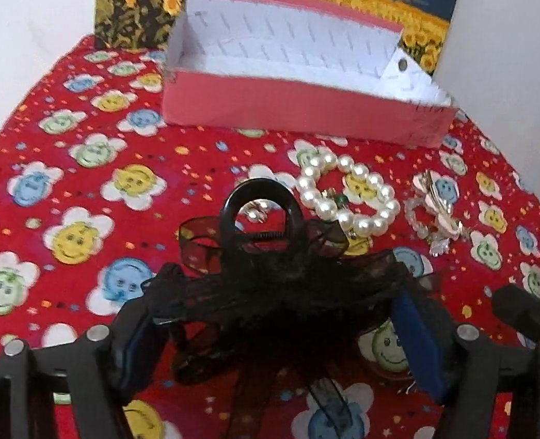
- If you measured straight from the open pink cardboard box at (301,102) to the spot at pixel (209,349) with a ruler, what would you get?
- about 0.189 m
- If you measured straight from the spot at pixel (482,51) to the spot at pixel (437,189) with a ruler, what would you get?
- about 0.415 m
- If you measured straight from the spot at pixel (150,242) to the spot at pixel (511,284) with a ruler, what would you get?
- about 0.187 m
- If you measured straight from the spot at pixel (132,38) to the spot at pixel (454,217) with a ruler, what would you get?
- about 0.403 m
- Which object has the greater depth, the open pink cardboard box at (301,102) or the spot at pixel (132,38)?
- the spot at pixel (132,38)
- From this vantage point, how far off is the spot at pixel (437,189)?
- about 0.244 m
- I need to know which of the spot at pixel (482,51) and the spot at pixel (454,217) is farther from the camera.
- the spot at pixel (482,51)
